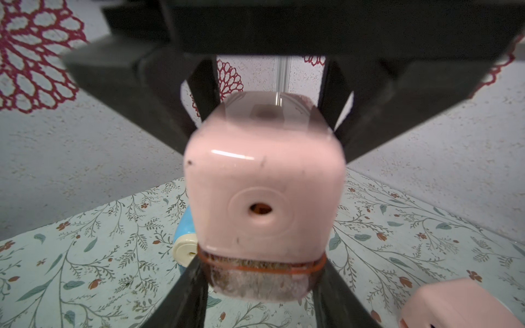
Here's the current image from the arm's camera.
In this picture, how far from the camera is the pink pencil sharpener located at (265, 163)?
[A] 12.1 cm
[B] 18.5 cm
[C] 5.2 cm
[D] 8.0 cm
[C] 5.2 cm
Distance and direction, both horizontal and vertical, from the gripper's aim to the pink pencil sharpener located at (265, 163)?
[A] right 0.1 cm, then up 6.4 cm
[B] right 0.1 cm, then down 6.4 cm
[A] right 0.1 cm, then up 6.4 cm
